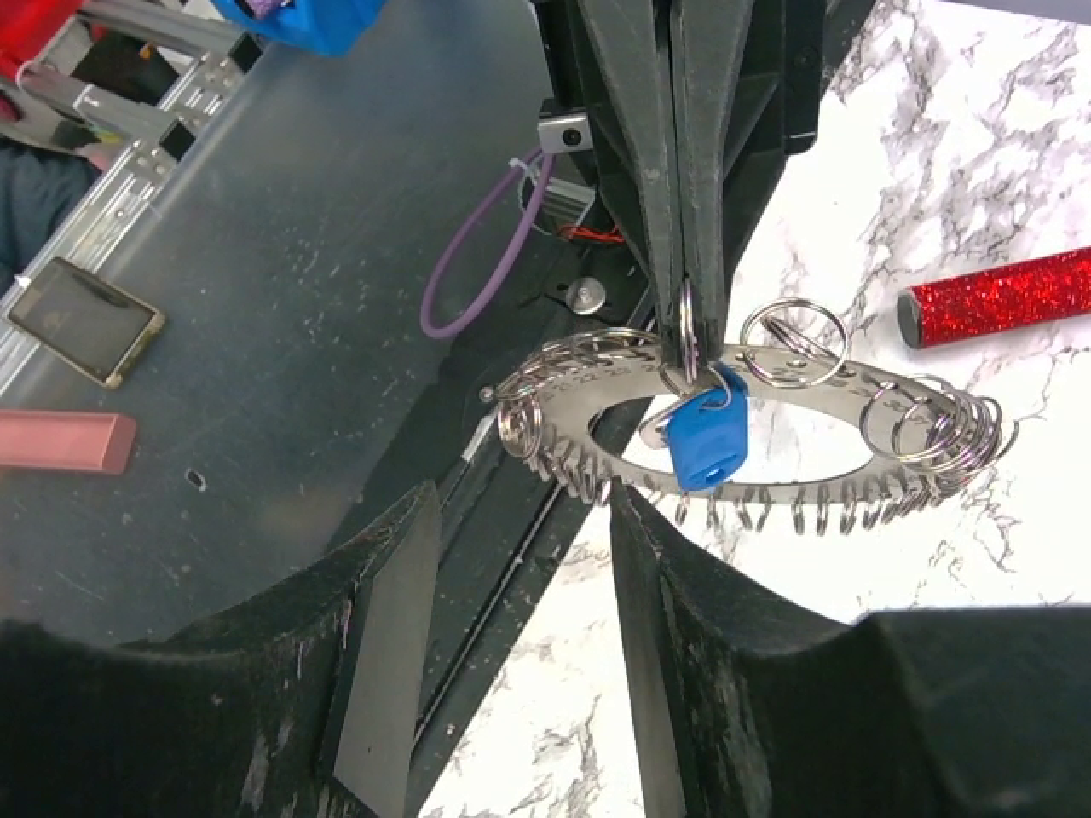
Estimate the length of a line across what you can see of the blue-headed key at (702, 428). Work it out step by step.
True size ≈ 1.8 cm
Edge pixels: (665, 428), (747, 428)
Size in the image = 747 − 665 = 82 px
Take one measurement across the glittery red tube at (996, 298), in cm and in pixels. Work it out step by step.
True size ≈ 3.8 cm
Edge pixels: (990, 269), (1004, 331)
Size in the image = √((1004 − 990)² + (331 − 269)²) = 64 px
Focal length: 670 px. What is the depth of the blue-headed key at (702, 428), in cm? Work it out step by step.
Distance = focal length × true size ÷ size in the image = 670 × 1.8 ÷ 82 = 14.7 cm
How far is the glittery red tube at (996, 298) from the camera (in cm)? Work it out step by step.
Distance = focal length × true size ÷ size in the image = 670 × 3.8 ÷ 64 = 39.8 cm
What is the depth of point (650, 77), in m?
0.136
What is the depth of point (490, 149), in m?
0.566
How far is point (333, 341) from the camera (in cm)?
53.5
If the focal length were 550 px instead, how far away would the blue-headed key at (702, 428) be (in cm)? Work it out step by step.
Distance = focal length × true size ÷ size in the image = 550 × 1.8 ÷ 82 = 12.1 cm
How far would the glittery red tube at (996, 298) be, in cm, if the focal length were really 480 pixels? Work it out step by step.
Distance = focal length × true size ÷ size in the image = 480 × 3.8 ÷ 64 = 28.5 cm
